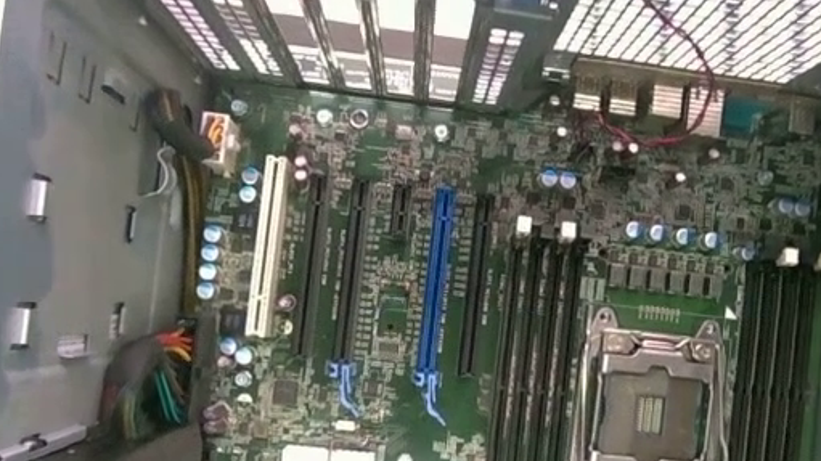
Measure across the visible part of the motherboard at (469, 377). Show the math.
True span: about 30.1 cm
Endpoints: (215, 363), (812, 396)
Apparent span = sqrt((812 - 215)^2 + (396 - 363)^2) = 598 px
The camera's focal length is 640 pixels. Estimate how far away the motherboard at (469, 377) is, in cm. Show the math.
Depth = focal length * true span / apparent span = 640 * 30.1 / 598 = 32.2 cm
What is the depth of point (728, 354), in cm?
32.7
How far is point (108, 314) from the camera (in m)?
0.239
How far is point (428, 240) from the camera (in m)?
0.316
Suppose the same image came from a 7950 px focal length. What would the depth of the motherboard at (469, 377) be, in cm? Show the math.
Depth = focal length * true span / apparent span = 7950 * 30.1 / 598 = 400.2 cm
